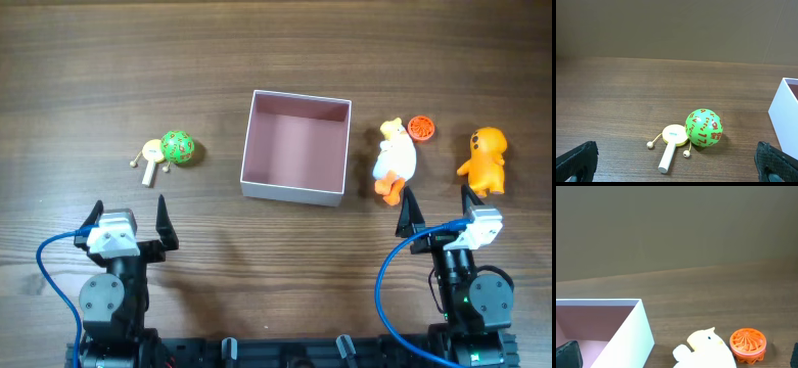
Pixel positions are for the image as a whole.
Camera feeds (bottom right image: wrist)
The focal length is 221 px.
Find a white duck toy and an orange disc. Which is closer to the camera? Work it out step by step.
White duck toy: pixel (704, 364), depth ≈ 24.9 cm
Orange disc: pixel (749, 344), depth ≈ 31.6 cm
Comparison: 24.9 < 31.6
Answer: white duck toy
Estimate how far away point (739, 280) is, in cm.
54.2
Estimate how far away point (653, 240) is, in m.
0.621
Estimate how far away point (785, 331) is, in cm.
36.1
